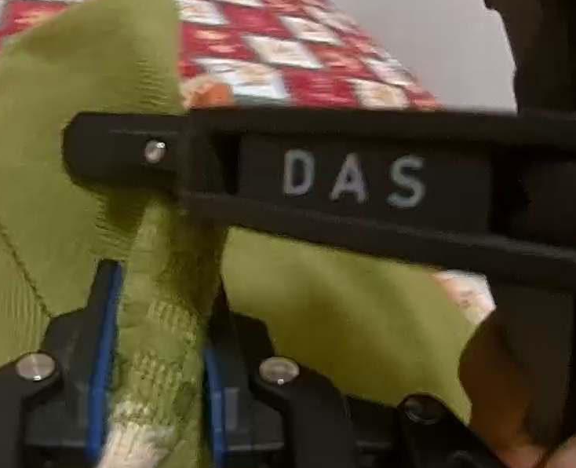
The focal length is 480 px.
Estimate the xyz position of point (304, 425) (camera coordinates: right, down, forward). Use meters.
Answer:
(0.004, 0.031, 0.073)

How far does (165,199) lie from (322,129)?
0.05m

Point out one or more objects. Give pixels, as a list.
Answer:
- small green knit sweater (45, 170)

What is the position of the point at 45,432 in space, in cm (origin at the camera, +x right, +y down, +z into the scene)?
(-3.6, 3.3, 6.5)

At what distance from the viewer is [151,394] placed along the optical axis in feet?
0.29

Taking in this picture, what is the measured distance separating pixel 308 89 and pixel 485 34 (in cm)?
125.9

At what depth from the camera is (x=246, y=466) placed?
0.07 metres

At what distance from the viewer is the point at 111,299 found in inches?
3.79

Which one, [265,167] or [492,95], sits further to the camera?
[492,95]

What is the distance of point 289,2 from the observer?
2.357ft

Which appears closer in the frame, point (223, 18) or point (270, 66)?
point (270, 66)

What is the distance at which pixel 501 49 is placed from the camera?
4.526 feet

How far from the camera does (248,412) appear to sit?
0.08 metres

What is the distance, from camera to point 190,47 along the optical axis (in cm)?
45.2

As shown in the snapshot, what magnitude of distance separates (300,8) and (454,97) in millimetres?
1028

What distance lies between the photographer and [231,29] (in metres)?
0.54
